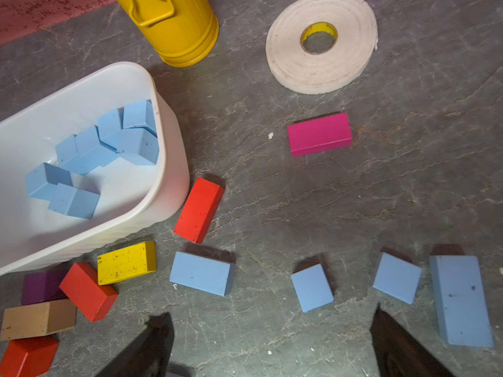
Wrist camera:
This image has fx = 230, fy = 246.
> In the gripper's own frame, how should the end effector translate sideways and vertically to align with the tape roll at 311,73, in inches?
right by 1.7, up by 3.6
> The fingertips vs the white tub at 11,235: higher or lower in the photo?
lower
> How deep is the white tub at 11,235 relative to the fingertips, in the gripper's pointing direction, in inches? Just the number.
6.2
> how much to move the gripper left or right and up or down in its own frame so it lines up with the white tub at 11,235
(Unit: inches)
left by 12.1, down by 2.7
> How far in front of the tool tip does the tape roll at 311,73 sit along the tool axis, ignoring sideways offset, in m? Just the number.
0.218
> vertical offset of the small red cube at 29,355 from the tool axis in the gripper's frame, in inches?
down by 5.6
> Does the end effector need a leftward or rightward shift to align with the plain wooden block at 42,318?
left
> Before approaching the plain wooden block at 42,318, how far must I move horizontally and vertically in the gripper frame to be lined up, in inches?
left by 9.0, down by 4.5
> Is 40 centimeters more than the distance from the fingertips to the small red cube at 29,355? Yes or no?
yes
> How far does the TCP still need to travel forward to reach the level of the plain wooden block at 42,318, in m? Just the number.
0.089
